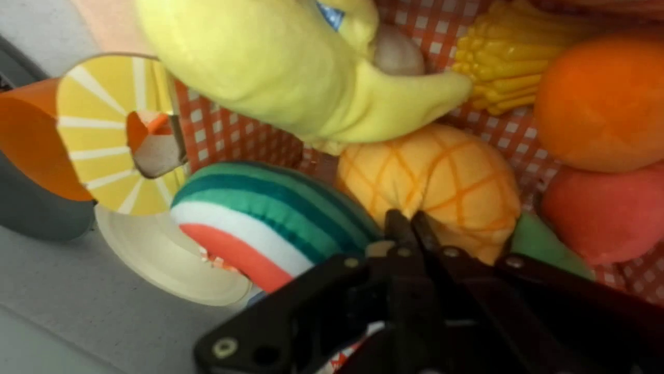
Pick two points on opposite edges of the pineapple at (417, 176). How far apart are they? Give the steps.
True size ≈ 8.5 cm
Edges: (343, 150), (520, 213)
Apparent size = √((520 - 343)² + (213 - 150)²) = 188 px
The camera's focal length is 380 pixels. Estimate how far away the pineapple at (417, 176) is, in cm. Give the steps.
Depth = focal length · true size / apparent size = 380 · 8.5 / 188 = 17.2 cm
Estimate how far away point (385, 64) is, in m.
0.171
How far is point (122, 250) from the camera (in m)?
0.379
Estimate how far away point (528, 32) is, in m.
0.168
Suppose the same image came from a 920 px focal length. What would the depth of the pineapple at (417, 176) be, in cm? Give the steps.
Depth = focal length · true size / apparent size = 920 · 8.5 / 188 = 41.6 cm
